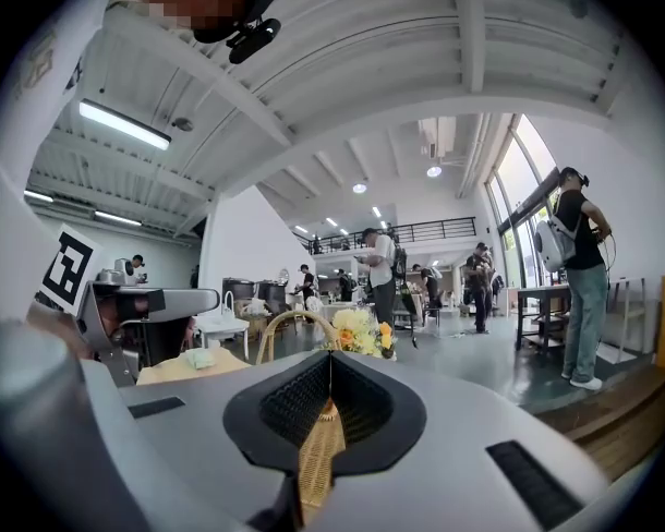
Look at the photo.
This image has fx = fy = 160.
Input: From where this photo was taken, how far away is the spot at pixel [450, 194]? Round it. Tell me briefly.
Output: About 4.9 meters from the camera.
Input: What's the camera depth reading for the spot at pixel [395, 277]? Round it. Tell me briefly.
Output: I'd estimate 1.8 meters.
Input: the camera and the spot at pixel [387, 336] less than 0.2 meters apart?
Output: No.
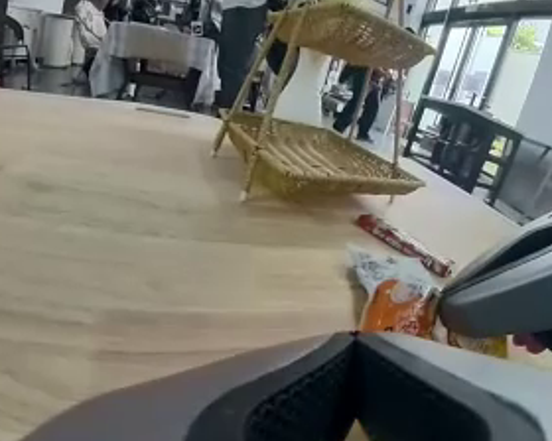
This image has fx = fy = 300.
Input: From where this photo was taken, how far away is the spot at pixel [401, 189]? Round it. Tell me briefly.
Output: About 0.4 meters from the camera.
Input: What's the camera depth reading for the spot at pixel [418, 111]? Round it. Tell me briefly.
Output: I'd estimate 2.6 meters.
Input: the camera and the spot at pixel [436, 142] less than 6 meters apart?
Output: Yes.
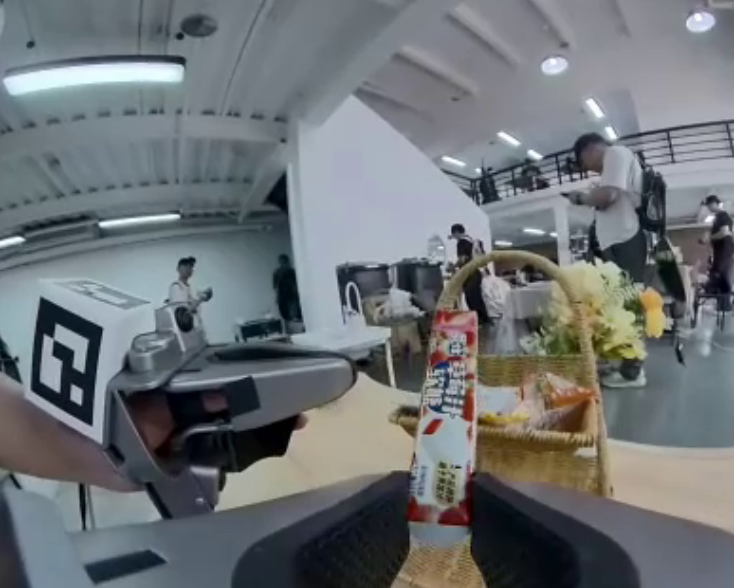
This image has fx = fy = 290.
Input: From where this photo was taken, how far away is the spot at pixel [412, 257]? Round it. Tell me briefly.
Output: About 3.8 meters from the camera.
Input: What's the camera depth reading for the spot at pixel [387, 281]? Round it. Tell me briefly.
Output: I'd estimate 3.0 meters.
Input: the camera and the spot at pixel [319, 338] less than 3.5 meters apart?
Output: Yes.
